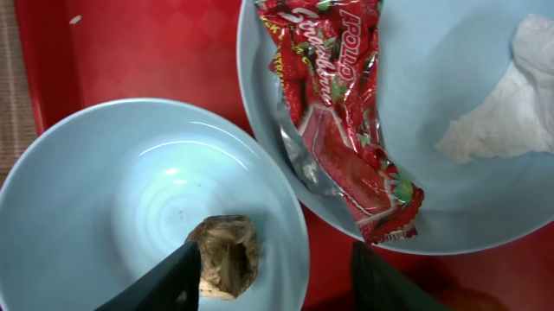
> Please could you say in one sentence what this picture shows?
The picture shows a gripper's view of two pale blue dishes on a red surface, holding a red wrapper, a white tissue and a small brown wrinkled object.
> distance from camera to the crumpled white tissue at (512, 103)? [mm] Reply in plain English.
Maybe 147 millimetres.
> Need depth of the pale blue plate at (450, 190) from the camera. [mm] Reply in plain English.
The depth is 150 millimetres.
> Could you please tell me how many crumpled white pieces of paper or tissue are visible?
There is one crumpled white piece visible.
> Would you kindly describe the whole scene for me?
Two pale blue dishes sit on a red surface, with a brown woven-looking area at the left edge. The dish on the left holds a small, dark brown, wrinkled object, while the other holds a red wrapper and a crumpled white tissue. Dark, blurry gripper tips show at the bottom of the view.
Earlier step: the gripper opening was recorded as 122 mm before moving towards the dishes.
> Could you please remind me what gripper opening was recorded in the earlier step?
The recorded gripper opening was 122 mm.
